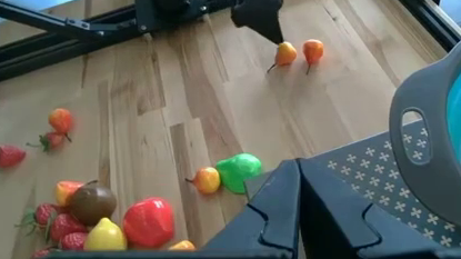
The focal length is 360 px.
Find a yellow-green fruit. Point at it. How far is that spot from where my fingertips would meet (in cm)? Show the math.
Where the fingertips would meet: pixel (303, 170), depth ≈ 10.9 cm
Yellow-green fruit: pixel (107, 237), depth ≈ 38.1 cm
Ahead = object depth - fingertip depth = 38.1 - 10.9 = 27.2 cm
Right of the fingertips ≈ -18.2 cm
Down from the fingertips ≈ 11.8 cm
Total distance = √(ahead² + right² + down²) = √(27.2² + (-18.2)² + 11.8²) = 34.8 cm
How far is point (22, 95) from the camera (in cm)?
58.9
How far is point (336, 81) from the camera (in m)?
0.51
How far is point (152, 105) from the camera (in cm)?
53.4
